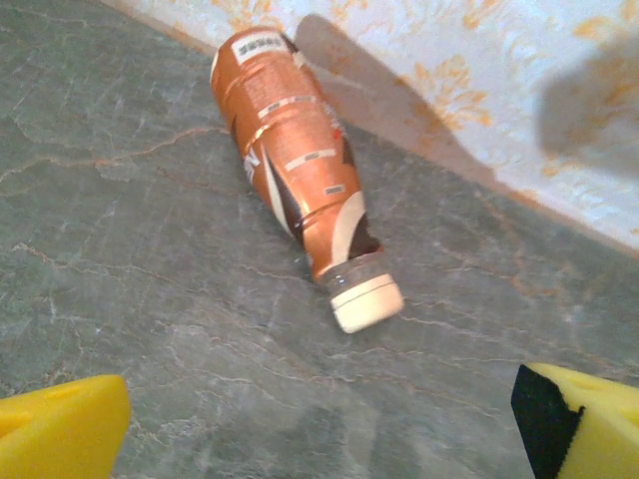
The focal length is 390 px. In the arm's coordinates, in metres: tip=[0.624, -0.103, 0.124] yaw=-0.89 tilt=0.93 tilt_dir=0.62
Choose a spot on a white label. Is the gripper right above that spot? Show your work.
White label: at (263, 42)
Spot straight below the gripper: (306, 414)
Error right in the picture ≈ -0.025 m
Error up in the picture ≈ 0.172 m
Picture right, in the arm's axes = (cos(yaw), sin(yaw)) = (cos(-0.89), sin(-0.89)) = (0.629, -0.777)
Picture up, in the arm's axes = (-sin(yaw), cos(yaw)) = (0.777, 0.629)
Move = error right × picture right + error up × picture up = -0.025 × (0.629, -0.777) + 0.172 × (0.777, 0.629) = (0.118, 0.128) m
Goal = tip + move = (0.624, -0.103) + (0.118, 0.128) = (0.742, 0.025) m
Distance to move = √(0.118² + 0.128²) = 0.174 m
Lined up (within 0.02 m)? 0.174 ≥ 0.02, so no
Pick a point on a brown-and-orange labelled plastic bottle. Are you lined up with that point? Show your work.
Brown-and-orange labelled plastic bottle: at (290, 137)
Spot straight below the gripper: (306, 414)
Error right in the picture ≈ -0.011 m
Error up in the picture ≈ 0.118 m
Picture right, in the arm's axes = (cos(yaw), sin(yaw)) = (cos(-0.89), sin(-0.89)) = (0.629, -0.777)
Picture up, in the arm's axes = (-sin(yaw), cos(yaw)) = (0.777, 0.629)
Move = error right × picture right + error up × picture up = -0.011 × (0.629, -0.777) + 0.118 × (0.777, 0.629) = (0.085, 0.083) m
Goal = tip + move = (0.624, -0.103) + (0.085, 0.083) = (0.709, -0.020) m
Distance to move = √(0.085² + 0.083²) = 0.119 m
Lined up (within 0.02 m)? 0.119 ≥ 0.02, so no
